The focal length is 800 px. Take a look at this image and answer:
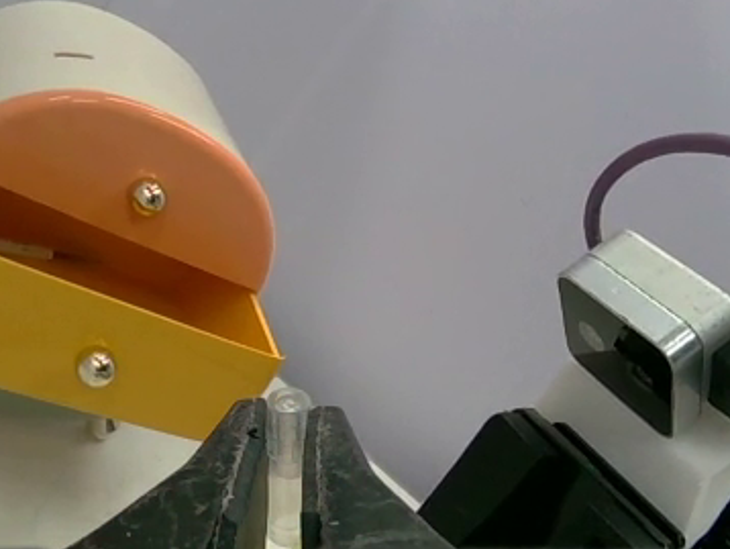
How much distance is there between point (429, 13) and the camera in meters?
0.796

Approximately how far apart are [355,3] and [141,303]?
1.354ft

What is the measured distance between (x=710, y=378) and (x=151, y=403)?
1.126ft

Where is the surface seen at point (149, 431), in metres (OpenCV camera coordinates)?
(-0.175, 0.128, 0.636)

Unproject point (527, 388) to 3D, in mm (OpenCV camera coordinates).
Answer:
(166, 118, 829)

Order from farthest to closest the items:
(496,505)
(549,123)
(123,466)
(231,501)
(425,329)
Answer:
(425,329), (549,123), (123,466), (496,505), (231,501)

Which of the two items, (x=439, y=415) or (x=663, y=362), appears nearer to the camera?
(x=663, y=362)

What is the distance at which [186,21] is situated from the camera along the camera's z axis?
87.3cm

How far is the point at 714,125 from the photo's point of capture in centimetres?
73.2

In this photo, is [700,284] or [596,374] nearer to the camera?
[700,284]

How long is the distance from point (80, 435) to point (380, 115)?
0.436 metres

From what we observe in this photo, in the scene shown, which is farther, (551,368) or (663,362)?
(551,368)

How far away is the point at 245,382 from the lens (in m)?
0.488

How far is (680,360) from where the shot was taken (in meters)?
0.193

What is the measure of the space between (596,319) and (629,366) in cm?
1.5

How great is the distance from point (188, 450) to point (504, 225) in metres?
0.377

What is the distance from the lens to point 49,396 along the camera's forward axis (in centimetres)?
43.7

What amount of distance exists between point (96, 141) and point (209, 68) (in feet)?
1.494

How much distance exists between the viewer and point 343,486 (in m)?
0.099

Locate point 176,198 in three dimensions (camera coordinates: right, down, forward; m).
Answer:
(-0.113, -0.045, 0.479)

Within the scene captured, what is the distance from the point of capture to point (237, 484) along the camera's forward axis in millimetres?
99

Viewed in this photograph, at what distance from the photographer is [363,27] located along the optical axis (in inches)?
32.17

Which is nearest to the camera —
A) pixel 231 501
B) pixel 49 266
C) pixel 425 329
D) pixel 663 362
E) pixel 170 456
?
pixel 231 501
